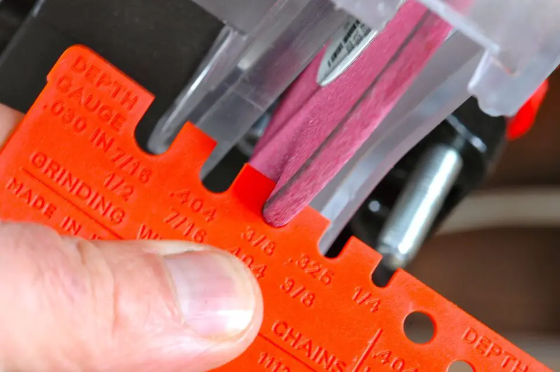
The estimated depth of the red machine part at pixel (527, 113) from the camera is 6 in.
